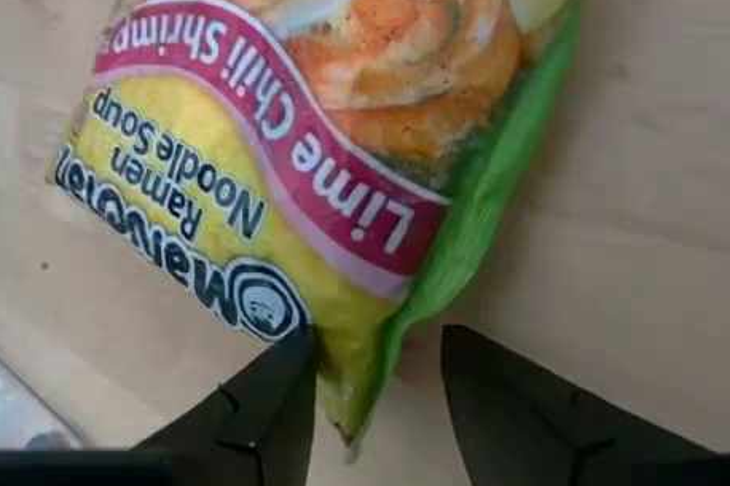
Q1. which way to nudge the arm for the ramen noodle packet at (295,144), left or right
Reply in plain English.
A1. Confirmed: left.

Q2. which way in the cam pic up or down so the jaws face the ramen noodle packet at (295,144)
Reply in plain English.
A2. In the picture, up.

